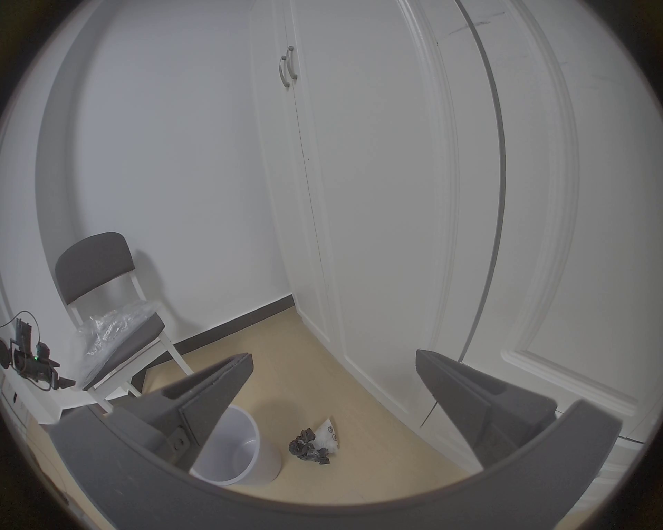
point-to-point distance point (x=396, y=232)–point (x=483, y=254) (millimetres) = 128
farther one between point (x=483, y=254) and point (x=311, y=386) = point (x=311, y=386)
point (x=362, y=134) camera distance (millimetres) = 242
